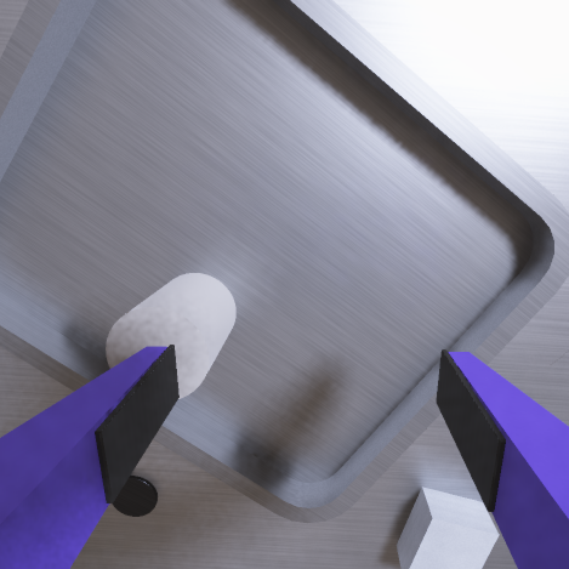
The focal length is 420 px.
In your own frame, how far and which ways do you need to move to touch the coin, in cm?
Left by 8.2 cm, down by 9.3 cm, forward by 5.5 cm
Measured only along the gripper's pointing direction, how far away from the fingertips is the block, in cm?
About 4.0 cm
In 3D, how far are the fingertips from the cylinder, in cm?
About 4.1 cm
Quick one: lateral offset from the jaws to the tray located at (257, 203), in cm?
Left by 2.0 cm
